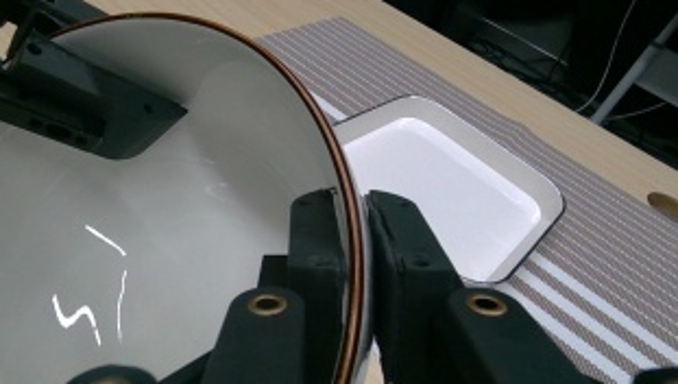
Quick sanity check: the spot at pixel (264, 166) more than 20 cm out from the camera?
No.

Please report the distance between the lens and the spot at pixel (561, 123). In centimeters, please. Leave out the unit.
49.0

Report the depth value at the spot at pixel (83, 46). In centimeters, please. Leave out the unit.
9.8

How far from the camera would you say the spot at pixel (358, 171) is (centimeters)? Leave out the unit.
33.5

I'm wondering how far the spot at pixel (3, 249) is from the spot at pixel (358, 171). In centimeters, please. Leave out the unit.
24.1

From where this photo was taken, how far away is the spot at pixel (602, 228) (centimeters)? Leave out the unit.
37.4

